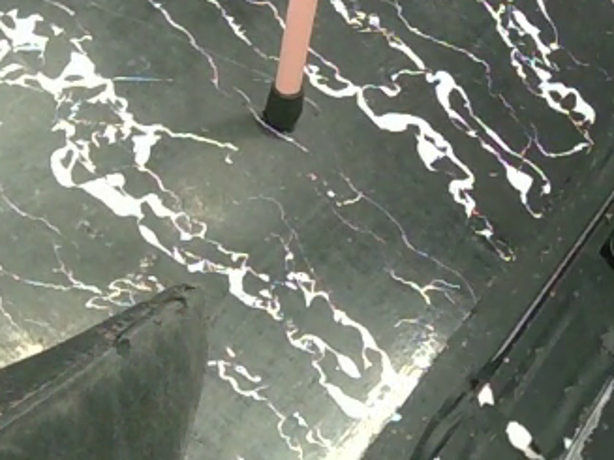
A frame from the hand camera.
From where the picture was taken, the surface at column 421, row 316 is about 449 mm away.
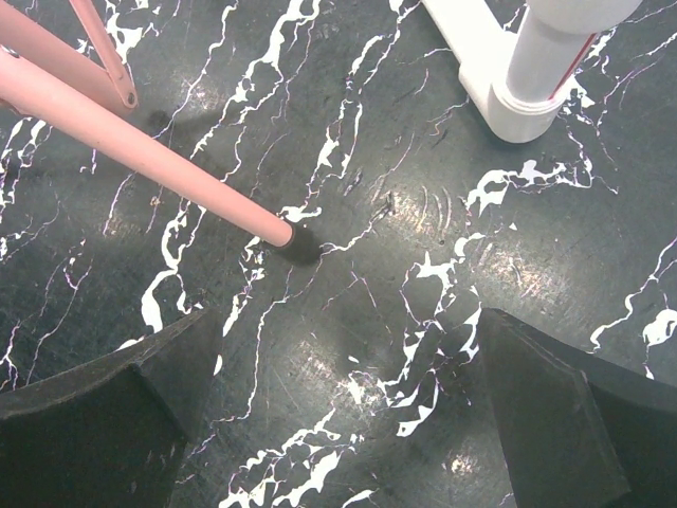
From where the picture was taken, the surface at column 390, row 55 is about 258 mm away.
